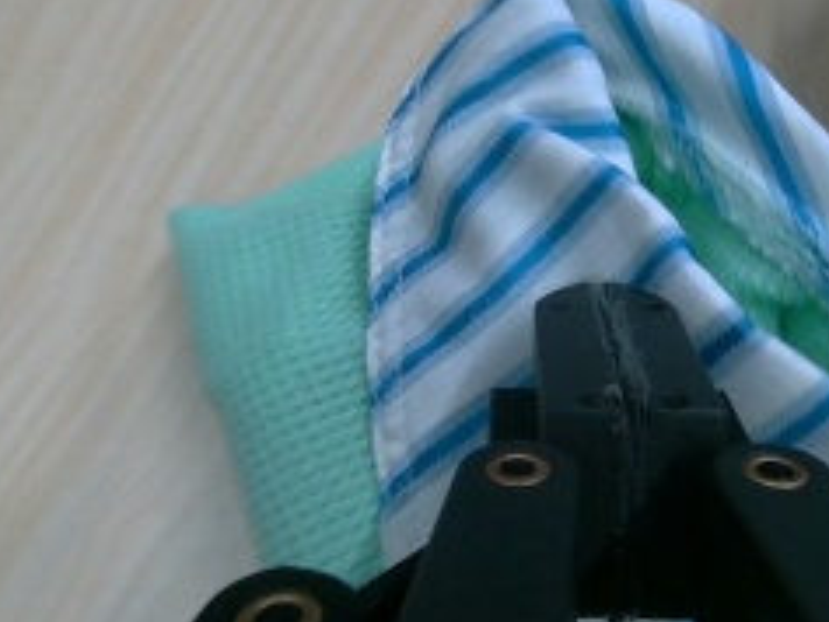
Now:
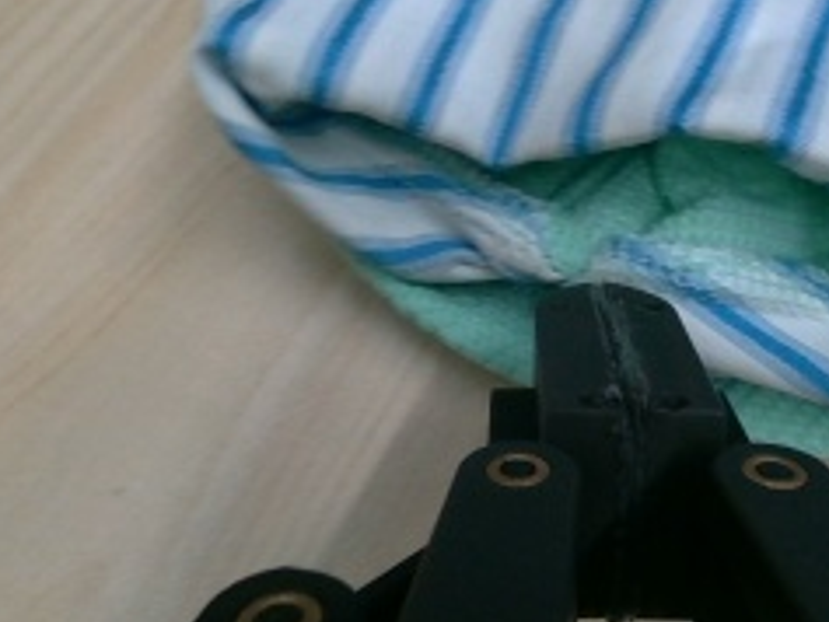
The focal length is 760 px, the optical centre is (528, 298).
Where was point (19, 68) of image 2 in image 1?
out of view
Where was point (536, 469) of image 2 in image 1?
on the gripper
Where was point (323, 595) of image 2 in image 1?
on the gripper
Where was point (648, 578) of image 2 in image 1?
on the gripper
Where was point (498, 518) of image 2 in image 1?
on the gripper
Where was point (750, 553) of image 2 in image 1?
on the gripper
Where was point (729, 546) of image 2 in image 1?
on the gripper
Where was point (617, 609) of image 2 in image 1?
on the gripper
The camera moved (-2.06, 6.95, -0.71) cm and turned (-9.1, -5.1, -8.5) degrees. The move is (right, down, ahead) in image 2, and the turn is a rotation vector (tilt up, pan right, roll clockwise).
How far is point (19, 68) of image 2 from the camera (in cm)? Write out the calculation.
Same point in image 1: out of view, so can't triangulate
Depth ≈ 14.2 cm
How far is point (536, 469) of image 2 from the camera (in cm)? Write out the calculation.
Same point in image 1: it moves with the camera, so can't triangulate
Depth ≈ 7.1 cm
